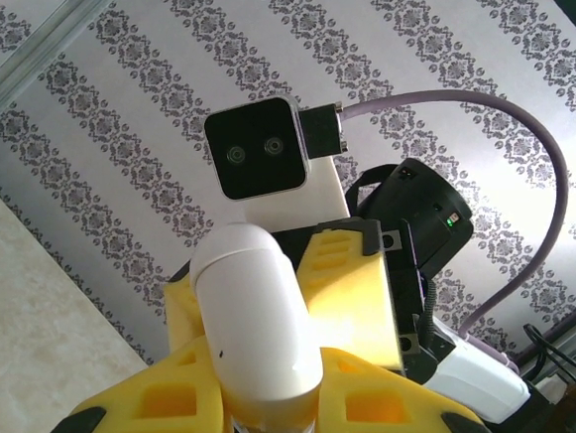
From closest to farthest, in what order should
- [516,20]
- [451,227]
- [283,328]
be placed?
[283,328] → [451,227] → [516,20]

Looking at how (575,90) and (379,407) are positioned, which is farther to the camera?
(575,90)

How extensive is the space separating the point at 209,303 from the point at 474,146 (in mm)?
723

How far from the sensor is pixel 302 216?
0.195 metres

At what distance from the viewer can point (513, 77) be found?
2.273 feet

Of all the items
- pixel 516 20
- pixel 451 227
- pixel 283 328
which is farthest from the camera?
pixel 516 20

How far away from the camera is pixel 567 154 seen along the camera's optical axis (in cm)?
69.9

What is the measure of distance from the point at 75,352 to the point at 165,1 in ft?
2.012

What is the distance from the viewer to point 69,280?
644 millimetres

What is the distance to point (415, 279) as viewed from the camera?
0.175 metres

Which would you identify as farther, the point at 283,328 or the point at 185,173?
the point at 185,173

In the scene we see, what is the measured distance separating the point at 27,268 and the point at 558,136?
35.81 inches

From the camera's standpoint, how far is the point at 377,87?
69.8 centimetres

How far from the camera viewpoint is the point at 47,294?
57.3 cm

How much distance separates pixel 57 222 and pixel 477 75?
0.814 m

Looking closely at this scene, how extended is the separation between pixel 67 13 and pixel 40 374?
612mm

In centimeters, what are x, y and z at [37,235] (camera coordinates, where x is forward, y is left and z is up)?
(72.6, 48.5, -3.7)

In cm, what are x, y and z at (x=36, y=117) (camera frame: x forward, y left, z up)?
(71.9, 48.0, 18.8)

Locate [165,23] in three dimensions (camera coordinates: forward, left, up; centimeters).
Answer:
(70.5, 22.5, 35.2)

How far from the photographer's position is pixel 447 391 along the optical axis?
0.349 meters

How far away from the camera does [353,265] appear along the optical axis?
11.5 centimetres

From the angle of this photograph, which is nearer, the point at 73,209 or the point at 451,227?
the point at 451,227

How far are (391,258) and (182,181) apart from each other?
23.45 inches
